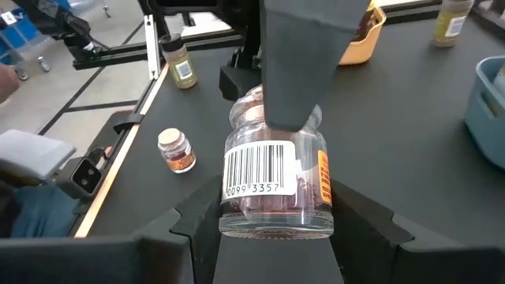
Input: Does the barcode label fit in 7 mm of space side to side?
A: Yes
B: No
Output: B
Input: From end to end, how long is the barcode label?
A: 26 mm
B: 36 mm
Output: A
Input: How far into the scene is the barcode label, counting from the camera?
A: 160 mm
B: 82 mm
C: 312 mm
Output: B
